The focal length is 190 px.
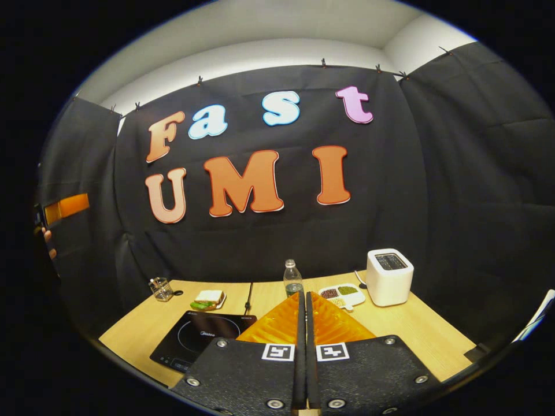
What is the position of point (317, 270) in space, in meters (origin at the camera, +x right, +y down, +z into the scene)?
(0.185, 0.339, 0.817)

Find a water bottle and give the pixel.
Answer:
[293, 278]

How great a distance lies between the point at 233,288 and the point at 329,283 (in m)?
0.427

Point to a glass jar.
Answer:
[161, 289]

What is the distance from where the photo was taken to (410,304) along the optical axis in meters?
0.390

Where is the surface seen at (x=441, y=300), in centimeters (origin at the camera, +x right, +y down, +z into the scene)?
(82.8, 54.9, 54.5)

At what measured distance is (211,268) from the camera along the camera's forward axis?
2.742 feet

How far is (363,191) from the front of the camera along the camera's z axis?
30.69 inches

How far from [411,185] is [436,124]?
437 millimetres

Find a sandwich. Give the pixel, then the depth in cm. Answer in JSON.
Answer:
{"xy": [208, 299], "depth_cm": 59.5}

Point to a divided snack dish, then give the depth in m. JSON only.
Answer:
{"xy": [342, 294], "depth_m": 0.560}

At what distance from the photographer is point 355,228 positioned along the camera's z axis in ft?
2.604

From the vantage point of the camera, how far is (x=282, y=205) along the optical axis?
2.633ft

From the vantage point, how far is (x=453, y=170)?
563 millimetres

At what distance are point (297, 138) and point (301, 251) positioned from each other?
582 millimetres

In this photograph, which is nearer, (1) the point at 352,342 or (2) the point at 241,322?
(1) the point at 352,342

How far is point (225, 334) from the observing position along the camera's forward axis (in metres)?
0.394

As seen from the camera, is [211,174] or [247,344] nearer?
[247,344]

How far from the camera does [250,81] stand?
780 mm

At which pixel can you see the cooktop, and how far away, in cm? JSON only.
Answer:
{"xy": [203, 338], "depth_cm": 37.0}

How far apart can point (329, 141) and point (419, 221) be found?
2.175 feet

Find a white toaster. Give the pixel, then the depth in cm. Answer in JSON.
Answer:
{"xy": [389, 277], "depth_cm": 41.5}

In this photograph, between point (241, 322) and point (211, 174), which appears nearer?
point (241, 322)
